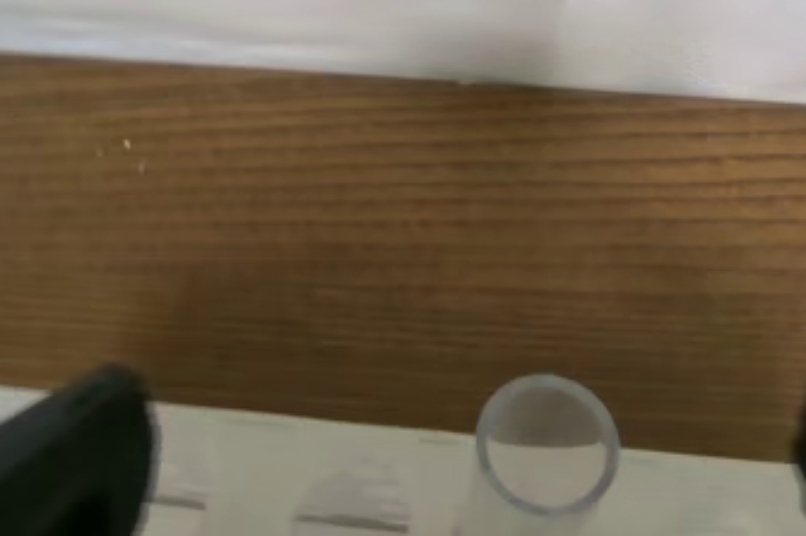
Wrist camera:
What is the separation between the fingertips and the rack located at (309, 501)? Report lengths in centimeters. 13.2 cm
